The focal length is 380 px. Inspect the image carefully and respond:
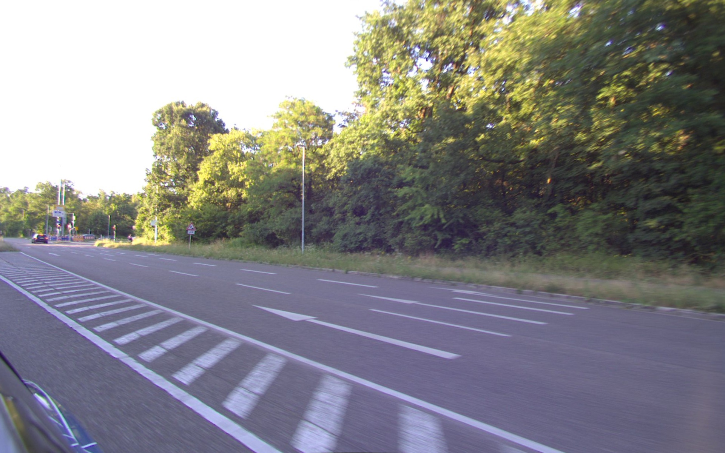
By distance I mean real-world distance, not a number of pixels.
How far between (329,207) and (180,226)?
2560 centimetres

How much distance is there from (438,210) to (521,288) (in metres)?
8.33

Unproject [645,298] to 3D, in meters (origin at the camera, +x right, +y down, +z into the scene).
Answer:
(7.54, 1.85, 9.85)

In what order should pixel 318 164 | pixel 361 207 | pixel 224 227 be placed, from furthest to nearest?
pixel 224 227 > pixel 318 164 > pixel 361 207

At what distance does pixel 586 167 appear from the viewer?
18.6m

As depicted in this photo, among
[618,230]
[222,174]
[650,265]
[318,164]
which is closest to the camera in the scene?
[650,265]

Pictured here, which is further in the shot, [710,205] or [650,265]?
[650,265]

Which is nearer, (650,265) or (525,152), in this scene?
(650,265)

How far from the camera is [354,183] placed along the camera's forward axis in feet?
79.7

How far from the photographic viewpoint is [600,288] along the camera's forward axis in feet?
35.3

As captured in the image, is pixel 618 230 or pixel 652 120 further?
pixel 618 230

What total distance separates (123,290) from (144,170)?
49.9 m

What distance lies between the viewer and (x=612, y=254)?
16.2 metres

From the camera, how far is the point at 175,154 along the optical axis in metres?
51.8

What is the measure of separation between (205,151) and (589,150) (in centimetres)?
5150

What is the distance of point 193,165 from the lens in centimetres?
5376

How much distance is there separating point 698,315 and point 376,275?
35.7 ft

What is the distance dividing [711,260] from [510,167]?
10857mm

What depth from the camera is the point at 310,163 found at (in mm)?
37510

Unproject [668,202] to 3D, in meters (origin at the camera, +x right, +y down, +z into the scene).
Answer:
(11.91, -0.86, 14.41)

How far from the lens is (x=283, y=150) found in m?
33.4

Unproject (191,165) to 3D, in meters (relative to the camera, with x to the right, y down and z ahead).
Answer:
(-22.96, -8.10, 52.36)

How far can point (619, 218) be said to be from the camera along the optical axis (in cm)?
1737
